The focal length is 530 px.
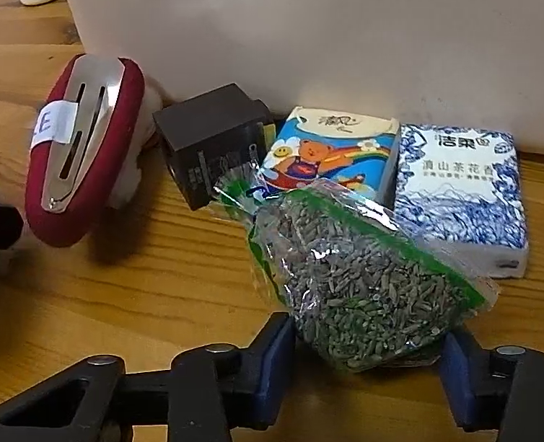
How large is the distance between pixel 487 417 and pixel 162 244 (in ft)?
0.50

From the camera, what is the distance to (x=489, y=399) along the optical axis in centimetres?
8.9

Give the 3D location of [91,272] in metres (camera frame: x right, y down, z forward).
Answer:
(-0.073, 0.021, 0.207)

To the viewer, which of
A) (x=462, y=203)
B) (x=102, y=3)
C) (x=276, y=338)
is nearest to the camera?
(x=276, y=338)

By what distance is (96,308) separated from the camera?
0.639 feet

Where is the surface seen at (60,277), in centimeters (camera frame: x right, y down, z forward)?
(-8.7, 2.3, 20.8)

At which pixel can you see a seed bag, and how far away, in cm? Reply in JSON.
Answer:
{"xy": [365, 281], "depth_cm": 12.0}

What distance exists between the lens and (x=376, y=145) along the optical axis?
0.21 metres

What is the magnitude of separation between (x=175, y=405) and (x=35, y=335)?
13.2 cm

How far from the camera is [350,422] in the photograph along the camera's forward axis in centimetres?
15.3

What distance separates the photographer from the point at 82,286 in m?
0.20

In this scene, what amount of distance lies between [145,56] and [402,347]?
19.1 centimetres

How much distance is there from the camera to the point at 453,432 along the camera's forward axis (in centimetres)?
14.5

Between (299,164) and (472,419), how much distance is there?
0.13 meters

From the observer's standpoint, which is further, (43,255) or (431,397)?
(43,255)

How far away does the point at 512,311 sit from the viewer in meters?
0.17

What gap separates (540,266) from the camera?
7.15 inches

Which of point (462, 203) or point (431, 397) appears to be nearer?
point (431, 397)
